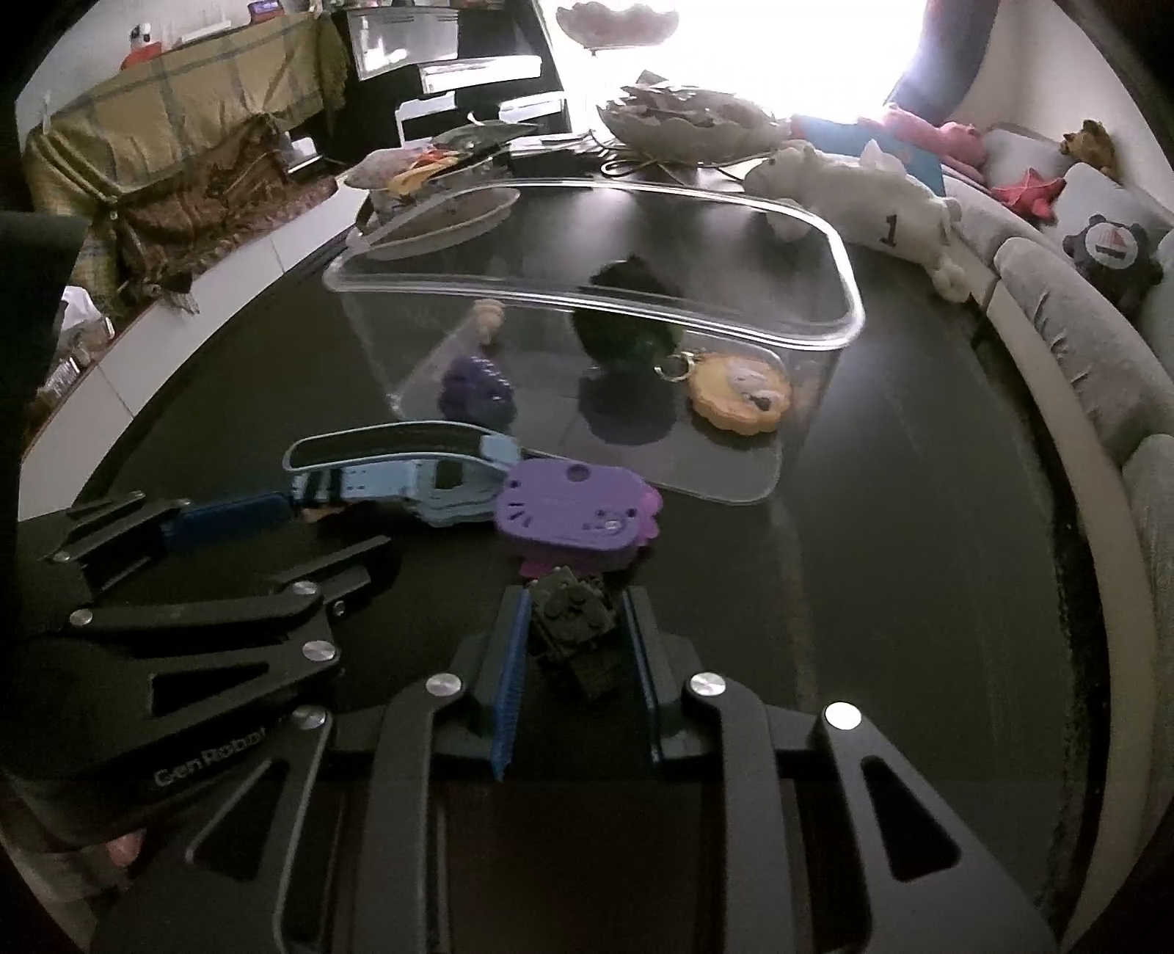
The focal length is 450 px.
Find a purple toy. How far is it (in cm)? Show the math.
Pixel: (588, 518)
Endpoints: (495, 521), (659, 510)
Span in pixels = √((659 - 495)² + (521 - 510)²) = 164 px
True span ≈ 6.2 cm
Depth = focal length × true span / span in pixels = 450 × 6.2 / 164 = 17.0 cm
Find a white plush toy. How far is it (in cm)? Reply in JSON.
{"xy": [878, 207], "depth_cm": 34.3}
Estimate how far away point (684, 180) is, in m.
0.508
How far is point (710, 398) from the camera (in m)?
0.217
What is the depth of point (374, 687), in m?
0.152
